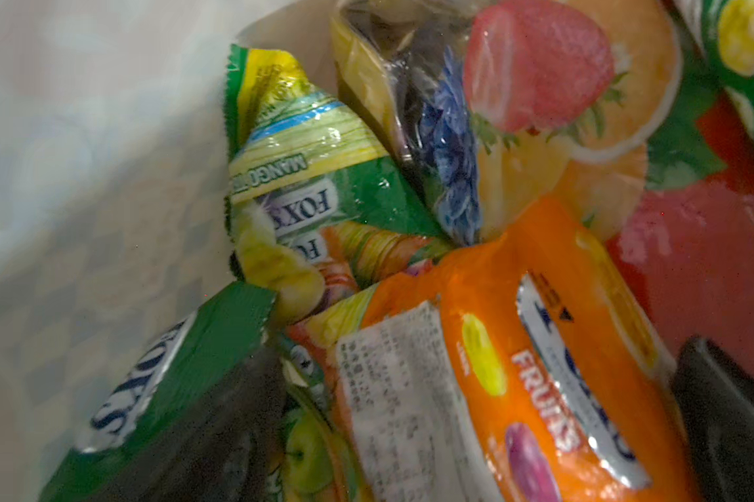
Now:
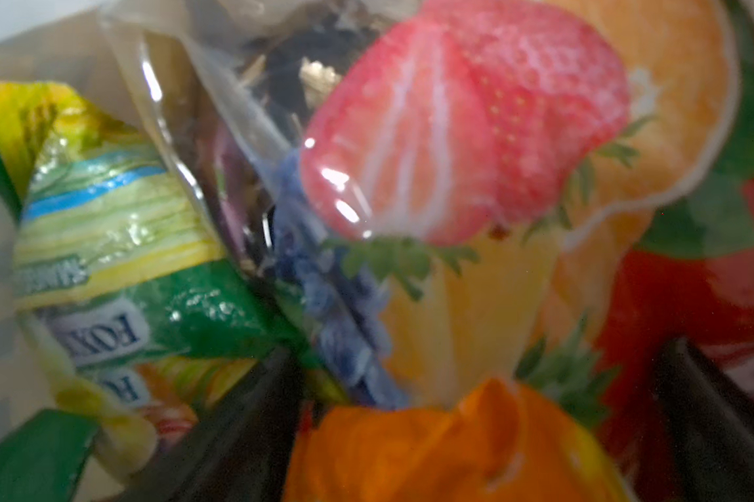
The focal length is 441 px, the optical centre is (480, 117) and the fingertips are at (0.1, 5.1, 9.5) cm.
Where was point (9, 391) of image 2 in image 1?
[202, 272]
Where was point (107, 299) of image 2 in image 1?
[317, 179]
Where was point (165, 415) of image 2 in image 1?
[333, 270]
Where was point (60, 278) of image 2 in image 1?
[290, 167]
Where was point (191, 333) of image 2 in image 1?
[362, 205]
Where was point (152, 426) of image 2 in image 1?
[323, 279]
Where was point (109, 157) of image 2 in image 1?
[316, 95]
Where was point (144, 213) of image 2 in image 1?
[338, 128]
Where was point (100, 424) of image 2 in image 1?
[280, 287]
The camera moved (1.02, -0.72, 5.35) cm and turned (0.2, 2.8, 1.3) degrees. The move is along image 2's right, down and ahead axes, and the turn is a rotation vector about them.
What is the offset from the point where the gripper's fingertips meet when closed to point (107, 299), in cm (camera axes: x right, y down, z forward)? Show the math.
Same point in image 1: (317, 179)
Lens distortion: small
With the camera's turn undone = (317, 179) rotated by (-0.2, -2.8, -1.3) degrees = (293, 186)
Disparity in x = 293 - 107 = 186 px
Pixels from centre = 293 - 480 = -187 px
Depth = (focal length * move right - pixels from centre * move ahead) / disparity = (441 * 1.02 - (-187) * 5.35) / 186 = (449.82 - (-1000.45)) / 186 = 1450.27 / 186 = 7.8 cm
Right of the camera ~ -6.6 cm
Down from the camera ~ 3.0 cm
Offset = (right, down, depth) - fingertips = (-6.6, 3.0, 7.8) - (0.1, 5.1, 9.5) = (-6.7, -2.1, -1.7) cm
Is that point where the fingertips would close? no
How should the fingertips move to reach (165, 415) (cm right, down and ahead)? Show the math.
Same point in image 1: (333, 270)
Lens distortion: small
With the camera's turn undone = (333, 270) rotated by (-0.2, -2.8, -1.3) degrees = (312, 278)
Disparity in x = 312 - 165 = 147 px
Pixels from centre = 312 - 480 = -168 px
Depth = (focal length * move right - pixels from centre * move ahead) / disparity = (441 * 1.02 - (-168) * 5.35) / 147 = (449.82 - (-898.8)) / 147 = 1348.62 / 147 = 9.2 cm
Right of the camera ~ -6.5 cm
Down from the camera ~ 5.8 cm
Offset = (right, down, depth) - fingertips = (-6.5, 5.8, 9.2) - (0.1, 5.1, 9.5) = (-6.6, 0.7, -0.3) cm
Is that point where the fingertips would close? no
